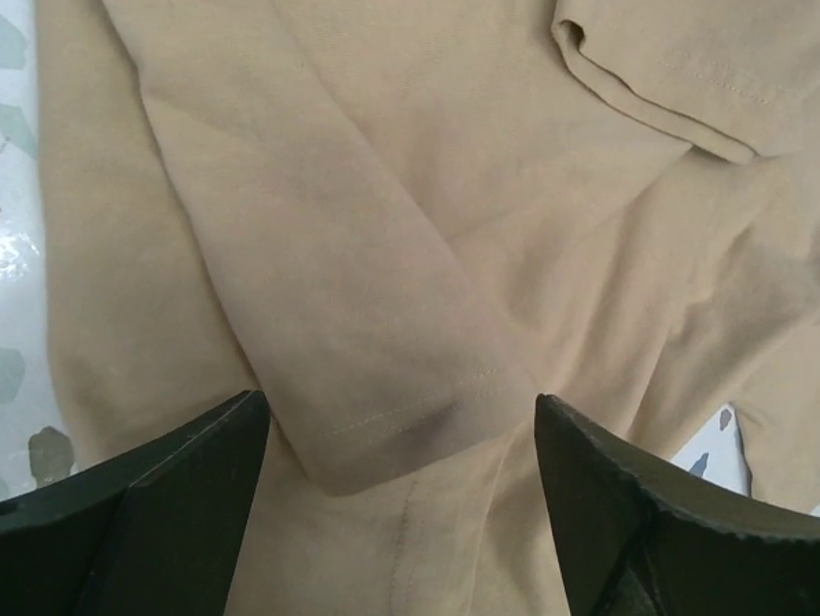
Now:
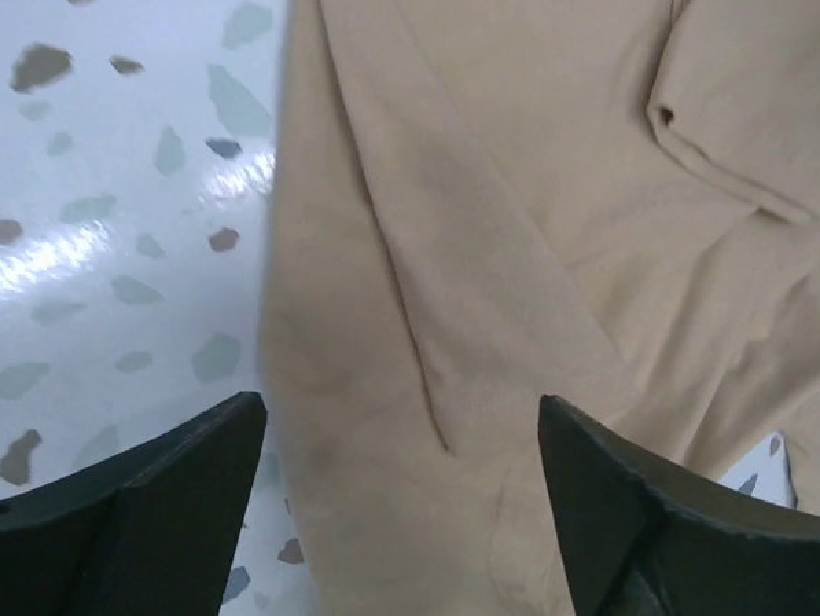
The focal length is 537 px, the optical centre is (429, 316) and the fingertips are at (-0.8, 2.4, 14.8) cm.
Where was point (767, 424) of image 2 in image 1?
[715, 397]
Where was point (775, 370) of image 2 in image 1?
[721, 336]
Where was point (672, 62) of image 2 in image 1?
out of view
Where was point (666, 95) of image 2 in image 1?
[574, 8]
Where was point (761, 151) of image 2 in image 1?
[691, 79]
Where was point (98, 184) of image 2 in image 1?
out of view
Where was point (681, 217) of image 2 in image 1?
[604, 161]
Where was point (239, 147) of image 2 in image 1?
out of view
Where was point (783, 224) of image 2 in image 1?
[722, 165]
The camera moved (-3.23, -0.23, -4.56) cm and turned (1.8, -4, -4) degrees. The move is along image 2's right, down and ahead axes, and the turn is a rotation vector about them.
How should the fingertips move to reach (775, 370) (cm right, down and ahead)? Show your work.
In image 1: (721, 336)
Lens distortion: small
With the camera's turn undone = (721, 336) rotated by (-1.8, 4, 4) degrees = (769, 377)
Parallax in y = 377 - 370 = 7 px, too small to triangulate
Estimated depth ~ 26.9 cm
Right of the camera ~ 17.6 cm
Down from the camera ~ 2.7 cm
Offset = (right, down, depth) - fingertips = (17.6, 2.7, 26.9) - (-0.8, 2.4, 14.8) = (18.4, 0.3, 12.1) cm
Between the fingers? no
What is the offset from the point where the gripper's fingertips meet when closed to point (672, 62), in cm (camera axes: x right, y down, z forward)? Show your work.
In image 1: out of view, so can't triangulate
Estimated depth ~ 22.9 cm
Right of the camera ~ 10.5 cm
Down from the camera ~ -11.0 cm
Offset = (right, down, depth) - fingertips = (10.5, -11.0, 22.9) - (-0.8, 2.4, 14.8) = (11.3, -13.4, 8.1) cm
Between the fingers? no
